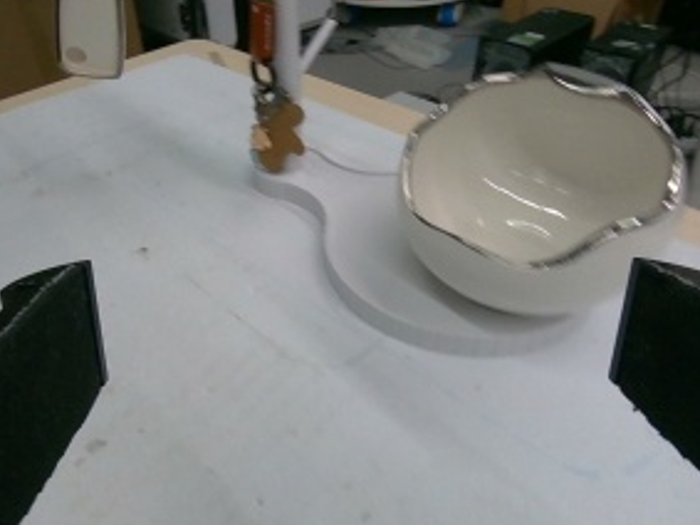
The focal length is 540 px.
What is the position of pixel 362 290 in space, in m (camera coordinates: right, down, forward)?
(0.006, 0.016, 0.305)

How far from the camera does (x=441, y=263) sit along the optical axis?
0.271 m

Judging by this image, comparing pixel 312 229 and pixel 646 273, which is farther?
pixel 312 229

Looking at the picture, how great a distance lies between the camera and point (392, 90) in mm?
2138

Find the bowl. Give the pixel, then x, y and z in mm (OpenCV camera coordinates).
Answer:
[540, 196], at (112, -39, 329)

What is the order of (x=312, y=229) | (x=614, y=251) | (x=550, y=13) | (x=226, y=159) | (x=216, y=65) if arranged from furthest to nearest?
(x=550, y=13)
(x=216, y=65)
(x=226, y=159)
(x=312, y=229)
(x=614, y=251)

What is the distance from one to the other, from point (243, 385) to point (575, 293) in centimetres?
16.3

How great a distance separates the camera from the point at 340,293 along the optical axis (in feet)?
1.046

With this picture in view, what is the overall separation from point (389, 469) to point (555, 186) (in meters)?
0.189

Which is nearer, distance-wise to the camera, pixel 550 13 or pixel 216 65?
pixel 216 65

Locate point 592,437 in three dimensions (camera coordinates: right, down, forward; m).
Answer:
(0.109, 0.079, 0.255)

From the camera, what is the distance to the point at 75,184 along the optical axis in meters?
0.409

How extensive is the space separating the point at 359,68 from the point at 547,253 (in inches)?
84.95

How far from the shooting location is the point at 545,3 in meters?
2.414

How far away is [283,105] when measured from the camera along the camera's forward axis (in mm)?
361

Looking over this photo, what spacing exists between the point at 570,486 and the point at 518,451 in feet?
0.078

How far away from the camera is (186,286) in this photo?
1.061 ft

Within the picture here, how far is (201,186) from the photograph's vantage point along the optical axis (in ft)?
1.343
